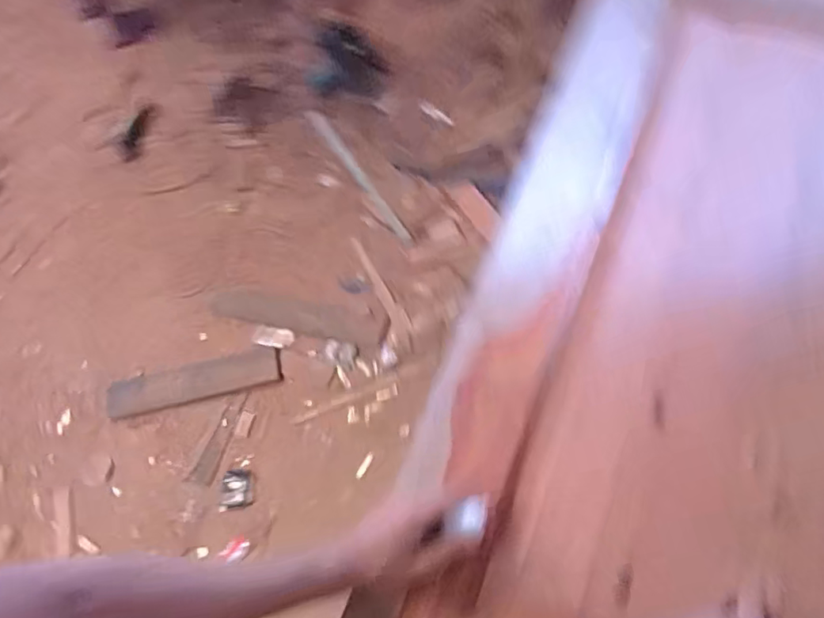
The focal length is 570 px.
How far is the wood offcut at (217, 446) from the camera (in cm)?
160.4
